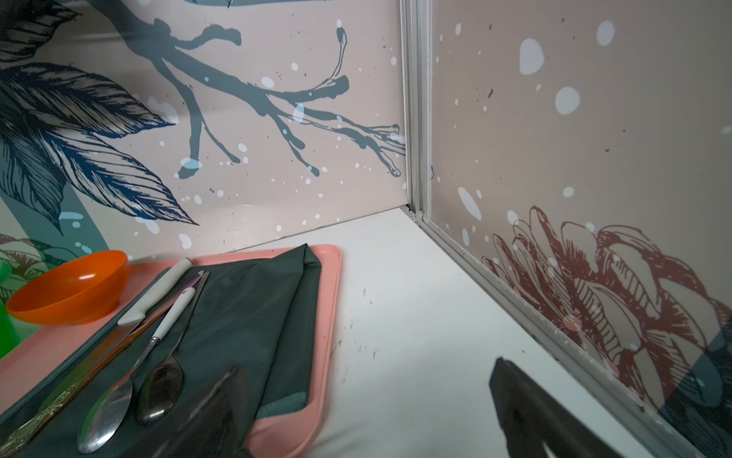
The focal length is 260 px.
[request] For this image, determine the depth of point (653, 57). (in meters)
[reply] Roughly 0.185m from the viewpoint.
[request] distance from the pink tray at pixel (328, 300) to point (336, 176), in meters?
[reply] About 0.277m.
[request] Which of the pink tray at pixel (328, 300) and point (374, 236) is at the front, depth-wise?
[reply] Going with the pink tray at pixel (328, 300).
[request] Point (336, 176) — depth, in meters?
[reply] Roughly 0.531m.
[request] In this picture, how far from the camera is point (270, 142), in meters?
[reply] The depth is 0.471m.
